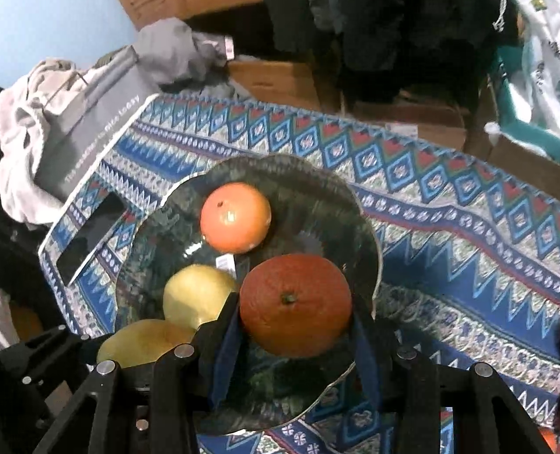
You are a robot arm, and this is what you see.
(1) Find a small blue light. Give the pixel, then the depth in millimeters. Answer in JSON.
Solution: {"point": null, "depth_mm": null}
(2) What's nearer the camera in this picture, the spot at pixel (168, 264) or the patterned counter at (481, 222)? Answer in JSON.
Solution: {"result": "patterned counter at (481, 222)"}
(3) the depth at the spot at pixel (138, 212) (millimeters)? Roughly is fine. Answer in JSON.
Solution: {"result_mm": 346}
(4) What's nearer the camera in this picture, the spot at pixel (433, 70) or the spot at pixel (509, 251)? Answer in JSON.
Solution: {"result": "spot at pixel (509, 251)"}
